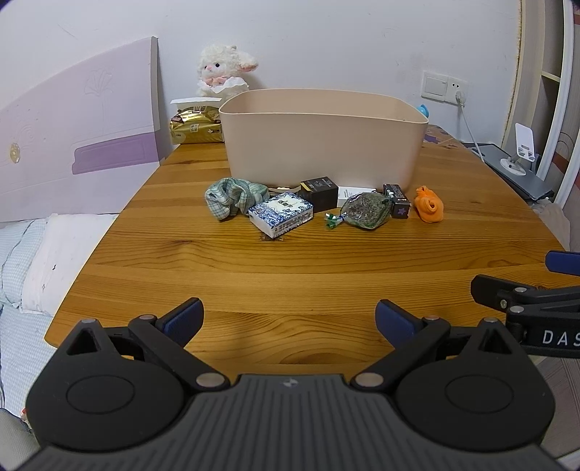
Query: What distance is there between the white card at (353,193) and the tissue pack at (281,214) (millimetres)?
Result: Approximately 114 mm.
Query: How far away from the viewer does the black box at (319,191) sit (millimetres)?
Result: Roughly 334 mm from the viewpoint.
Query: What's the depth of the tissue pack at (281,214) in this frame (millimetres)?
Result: Approximately 310 mm.
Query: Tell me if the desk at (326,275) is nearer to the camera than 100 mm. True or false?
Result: false
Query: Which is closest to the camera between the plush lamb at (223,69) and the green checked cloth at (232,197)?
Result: Closer: the green checked cloth
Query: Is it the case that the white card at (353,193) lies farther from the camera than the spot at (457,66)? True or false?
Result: false
